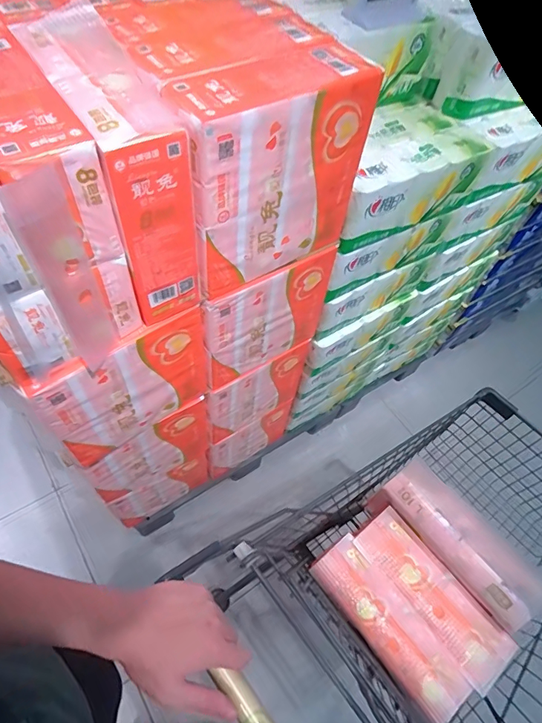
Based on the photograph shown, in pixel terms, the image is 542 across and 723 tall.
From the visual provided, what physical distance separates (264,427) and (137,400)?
24.46 inches

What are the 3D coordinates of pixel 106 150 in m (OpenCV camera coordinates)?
(-0.159, -0.205, 0.414)

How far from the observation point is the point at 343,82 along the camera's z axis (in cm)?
52.0

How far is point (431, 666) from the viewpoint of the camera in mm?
668

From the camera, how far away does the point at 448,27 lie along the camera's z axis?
0.812 meters

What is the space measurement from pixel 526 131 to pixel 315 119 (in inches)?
24.52

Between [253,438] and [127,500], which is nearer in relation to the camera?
[127,500]

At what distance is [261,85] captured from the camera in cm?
48.3

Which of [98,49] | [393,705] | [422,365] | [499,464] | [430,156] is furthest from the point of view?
[422,365]

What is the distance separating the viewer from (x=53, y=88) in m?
0.441

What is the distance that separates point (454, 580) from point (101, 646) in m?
0.583

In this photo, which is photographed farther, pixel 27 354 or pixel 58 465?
pixel 58 465

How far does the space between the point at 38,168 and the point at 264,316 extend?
0.480 m

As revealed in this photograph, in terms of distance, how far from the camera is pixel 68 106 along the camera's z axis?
446mm

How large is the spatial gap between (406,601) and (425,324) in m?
0.921

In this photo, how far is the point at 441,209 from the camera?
2.957ft

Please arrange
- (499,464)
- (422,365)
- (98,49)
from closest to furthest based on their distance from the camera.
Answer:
1. (98,49)
2. (499,464)
3. (422,365)

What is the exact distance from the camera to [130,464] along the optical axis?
93.9 cm

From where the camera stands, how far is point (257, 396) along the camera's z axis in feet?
3.537

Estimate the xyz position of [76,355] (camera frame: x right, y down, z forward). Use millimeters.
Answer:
(-266, -8, 585)

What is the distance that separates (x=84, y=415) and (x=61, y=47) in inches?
19.03

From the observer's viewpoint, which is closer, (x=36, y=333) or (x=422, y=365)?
(x=36, y=333)

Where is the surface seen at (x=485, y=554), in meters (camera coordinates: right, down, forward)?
(0.349, 0.314, 0.695)
